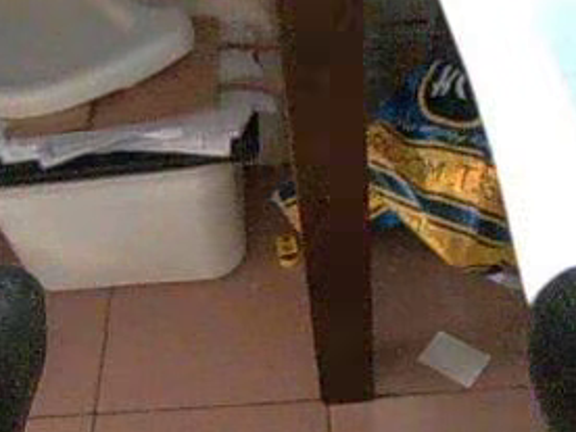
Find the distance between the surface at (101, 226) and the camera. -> The depth is 103.7 cm.
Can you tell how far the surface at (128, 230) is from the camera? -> It's 104.6 cm away.
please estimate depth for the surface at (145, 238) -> It's roughly 105.8 cm from the lens.
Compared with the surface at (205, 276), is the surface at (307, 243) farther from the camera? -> no
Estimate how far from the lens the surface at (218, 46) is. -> I'd estimate 103.5 cm.
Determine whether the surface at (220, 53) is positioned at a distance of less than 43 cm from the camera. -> no
